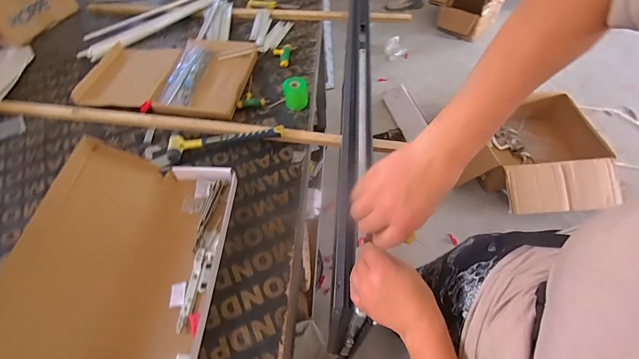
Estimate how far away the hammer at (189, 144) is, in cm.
73.5
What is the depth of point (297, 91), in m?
0.783
